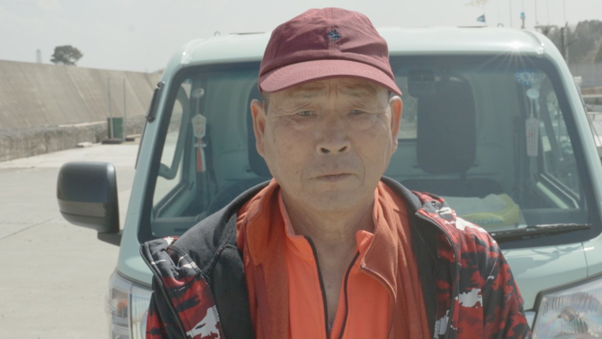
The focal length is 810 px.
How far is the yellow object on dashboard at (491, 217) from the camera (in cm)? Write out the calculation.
Opposite edges: (460, 215), (520, 210)
True span: about 24.0 cm
Span in the image = sqrt((520 - 460)^2 + (215 - 210)^2) = 60 px
Distance = focal length * true span / span in the image = 810 * 24.0 / 60 = 324.0 cm
